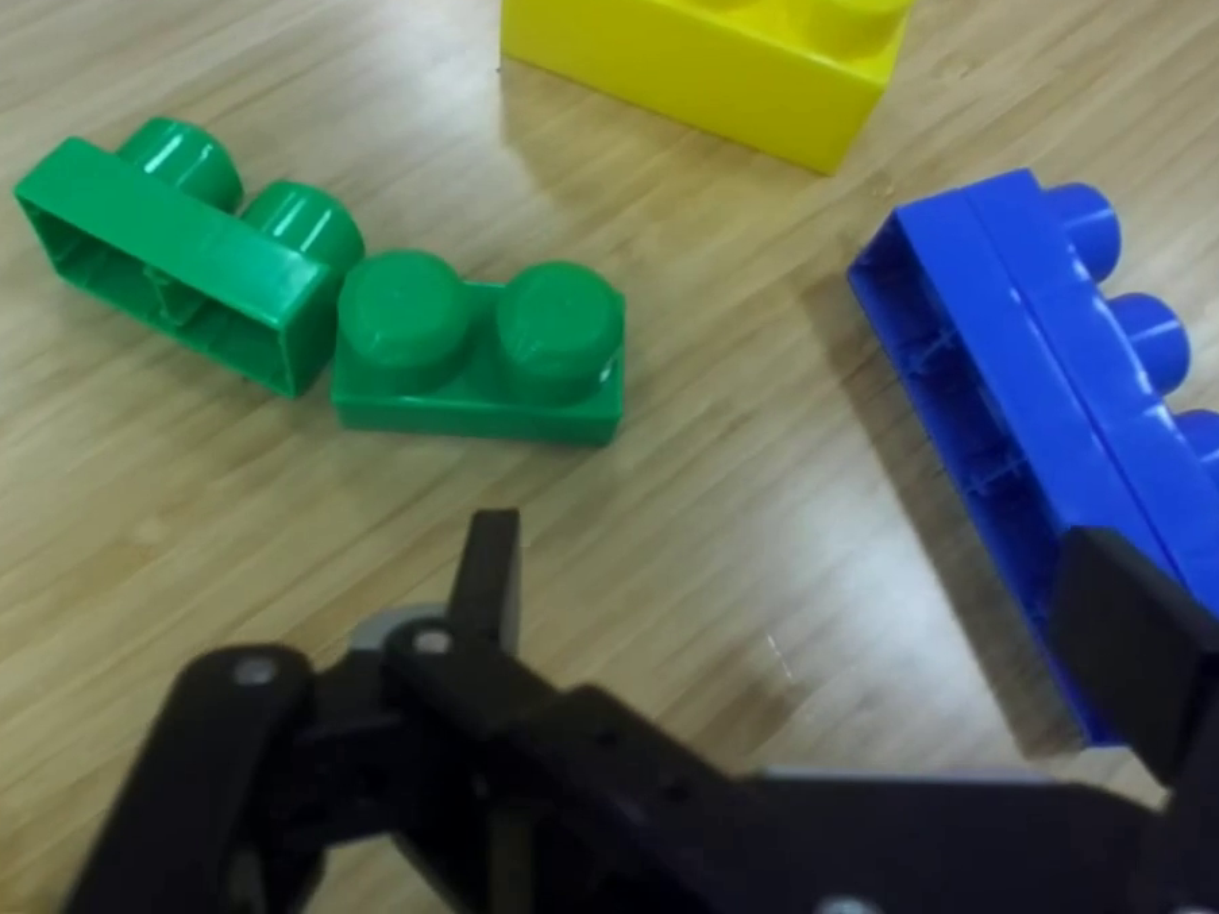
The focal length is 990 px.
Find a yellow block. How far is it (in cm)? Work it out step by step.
Pixel: (685, 50)
Edges: (504, 58), (897, 58)
Size in pixels = 897 - 504 = 393 px
Actual size ≈ 9.9 cm
Distance = focal length × actual size / size in pixels = 990 × 9.9 / 393 = 24.9 cm
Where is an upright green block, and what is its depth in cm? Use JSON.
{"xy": [482, 407], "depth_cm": 20.7}
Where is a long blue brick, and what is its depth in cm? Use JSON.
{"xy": [1036, 388], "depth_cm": 21.0}
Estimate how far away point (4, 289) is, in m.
0.222
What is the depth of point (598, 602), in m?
0.216
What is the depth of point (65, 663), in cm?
20.0
